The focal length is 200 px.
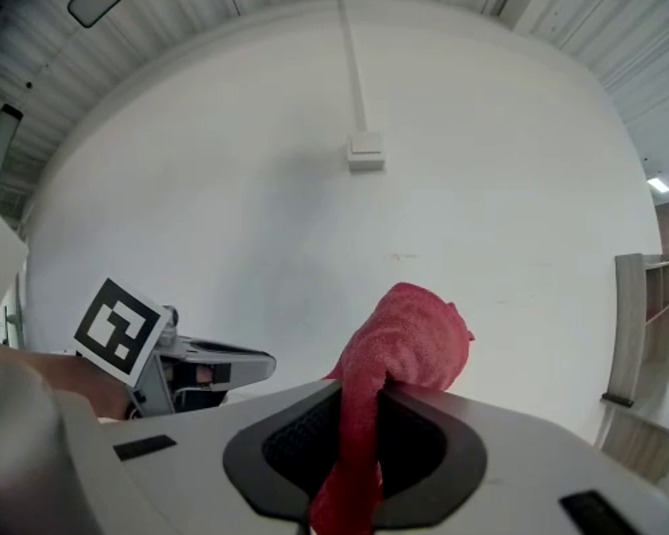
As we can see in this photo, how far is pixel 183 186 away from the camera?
52.6cm

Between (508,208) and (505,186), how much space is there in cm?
6.9

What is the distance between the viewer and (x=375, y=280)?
0.44 m

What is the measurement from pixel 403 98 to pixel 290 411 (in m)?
0.72

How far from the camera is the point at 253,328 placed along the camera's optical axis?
46.8cm

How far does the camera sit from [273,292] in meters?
0.47

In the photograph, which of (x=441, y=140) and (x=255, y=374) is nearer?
(x=255, y=374)

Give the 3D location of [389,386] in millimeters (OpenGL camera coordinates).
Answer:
(26, -59, -88)

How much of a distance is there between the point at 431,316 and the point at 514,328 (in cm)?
51.1

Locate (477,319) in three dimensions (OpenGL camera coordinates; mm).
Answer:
(344, -126, -406)

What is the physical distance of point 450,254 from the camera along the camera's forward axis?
428mm

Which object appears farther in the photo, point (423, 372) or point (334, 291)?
point (334, 291)

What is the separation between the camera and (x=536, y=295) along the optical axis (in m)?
0.39

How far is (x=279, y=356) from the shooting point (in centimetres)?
45.5

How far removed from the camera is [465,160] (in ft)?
1.45

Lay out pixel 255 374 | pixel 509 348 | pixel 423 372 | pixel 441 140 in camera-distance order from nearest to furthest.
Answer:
pixel 423 372
pixel 255 374
pixel 509 348
pixel 441 140

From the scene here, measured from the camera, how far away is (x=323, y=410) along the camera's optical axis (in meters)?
0.08

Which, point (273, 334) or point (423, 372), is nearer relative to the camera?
point (423, 372)

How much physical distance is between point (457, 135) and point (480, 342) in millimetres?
568

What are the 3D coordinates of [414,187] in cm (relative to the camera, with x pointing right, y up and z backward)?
(19.1, 19.9, -45.1)

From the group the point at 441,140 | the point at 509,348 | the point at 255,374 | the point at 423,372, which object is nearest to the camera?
the point at 423,372

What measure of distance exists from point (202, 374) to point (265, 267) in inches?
13.45

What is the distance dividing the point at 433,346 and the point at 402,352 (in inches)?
0.85
